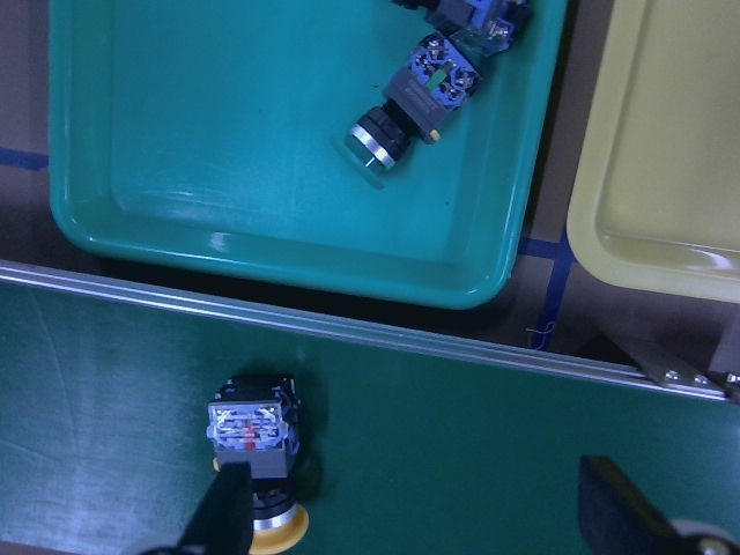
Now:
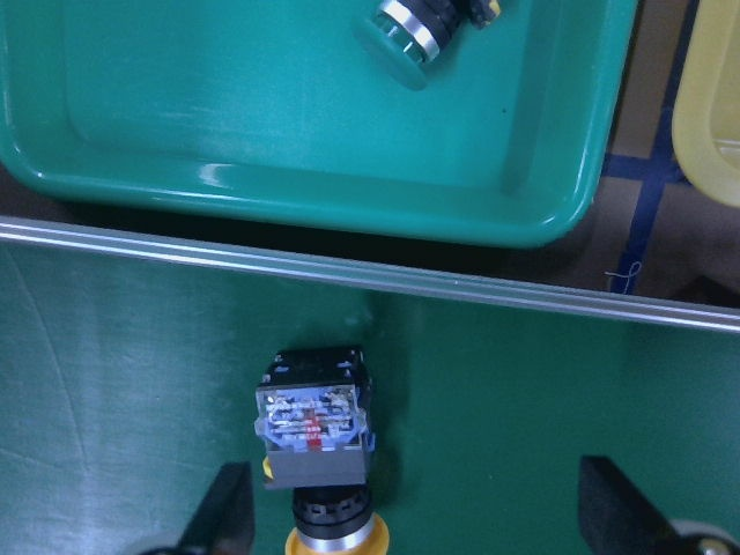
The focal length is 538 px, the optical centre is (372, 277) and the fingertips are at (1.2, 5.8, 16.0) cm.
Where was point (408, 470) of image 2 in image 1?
[327, 472]
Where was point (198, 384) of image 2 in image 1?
[169, 399]
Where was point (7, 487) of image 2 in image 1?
[14, 474]
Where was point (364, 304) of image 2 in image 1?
[298, 345]
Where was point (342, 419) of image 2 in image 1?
[271, 428]
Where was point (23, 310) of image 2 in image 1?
[40, 338]
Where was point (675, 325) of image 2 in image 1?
[566, 376]
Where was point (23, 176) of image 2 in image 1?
[77, 239]
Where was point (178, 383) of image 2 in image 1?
[153, 398]
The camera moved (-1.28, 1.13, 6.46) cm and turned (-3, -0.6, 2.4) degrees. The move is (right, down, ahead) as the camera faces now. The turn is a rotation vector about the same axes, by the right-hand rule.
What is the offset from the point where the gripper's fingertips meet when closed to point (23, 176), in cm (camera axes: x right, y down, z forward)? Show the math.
In image 1: (77, 239)
Lens distortion: small
With the camera's turn undone = (77, 239) rotated by (3, 0.6, -2.4) degrees = (81, 223)
Parallax in x = 81 − 23 = 58 px
Pixels from centre = 81 − 372 = -291 px
Depth = (focal length × move right − pixels from centre × move ahead) ÷ parallax = (538 × (-1.28) − (-291) × 6.46) ÷ 58 = (-688.64 − (-1879.86)) ÷ 58 = 1191.22 ÷ 58 = 20.5 cm
Right of the camera = (x − centre x) × depth ÷ focal length = (23 − 372) × 20.5 ÷ 538 = -13.3 cm
Down from the camera = (y − centre y) × depth ÷ focal length = (176 − 277) × 20.5 ÷ 538 = -3.8 cm
Offset = (right, down, depth) − fingertips = (-13.3, -3.8, 20.5) − (1.2, 5.8, 16.0) = (-14.5, -9.6, 4.5) cm
Is that point where the fingertips would close? no
